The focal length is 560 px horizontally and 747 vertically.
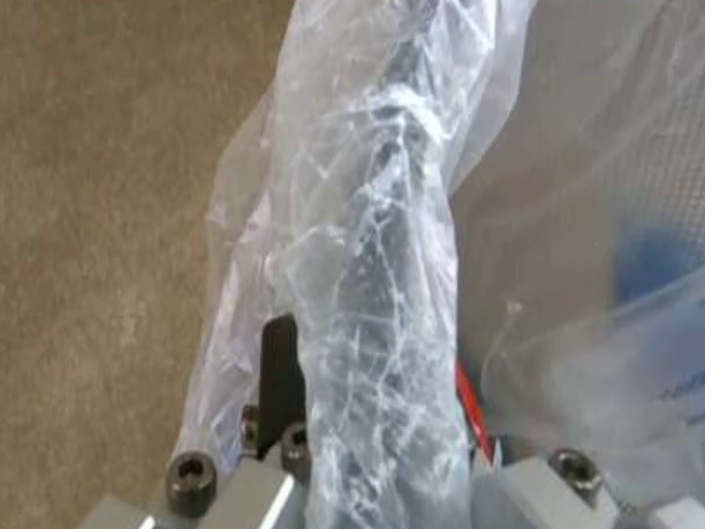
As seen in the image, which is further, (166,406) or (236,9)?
(236,9)

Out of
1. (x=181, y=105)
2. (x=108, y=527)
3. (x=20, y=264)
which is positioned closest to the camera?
(x=108, y=527)

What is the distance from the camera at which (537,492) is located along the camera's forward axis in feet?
0.28

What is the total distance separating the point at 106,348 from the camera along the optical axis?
49.8cm

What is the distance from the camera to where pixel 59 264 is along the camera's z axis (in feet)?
1.69

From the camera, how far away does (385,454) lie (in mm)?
94

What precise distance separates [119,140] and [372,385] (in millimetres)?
572

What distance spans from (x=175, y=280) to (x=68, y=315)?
103mm

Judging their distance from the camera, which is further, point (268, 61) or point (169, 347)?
point (268, 61)

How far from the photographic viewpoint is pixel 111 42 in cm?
64.6

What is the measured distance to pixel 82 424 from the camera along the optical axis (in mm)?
465

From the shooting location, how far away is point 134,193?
0.57 meters

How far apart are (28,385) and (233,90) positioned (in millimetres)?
342

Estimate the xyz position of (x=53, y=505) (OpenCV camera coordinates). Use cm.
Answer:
(-24.7, 14.9, 43.3)

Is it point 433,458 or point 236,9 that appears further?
point 236,9

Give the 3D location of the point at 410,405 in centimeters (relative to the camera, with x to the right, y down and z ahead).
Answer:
(1.0, 1.8, 9.7)

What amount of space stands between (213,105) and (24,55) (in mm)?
214

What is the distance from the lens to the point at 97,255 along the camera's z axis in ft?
1.75

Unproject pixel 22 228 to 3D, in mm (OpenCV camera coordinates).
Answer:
(-322, -27, 520)

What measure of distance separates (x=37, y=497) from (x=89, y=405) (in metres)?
0.07

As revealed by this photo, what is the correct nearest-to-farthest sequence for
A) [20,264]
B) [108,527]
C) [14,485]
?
[108,527] < [14,485] < [20,264]

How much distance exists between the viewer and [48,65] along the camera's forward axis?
1.996 ft

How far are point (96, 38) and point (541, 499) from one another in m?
0.68
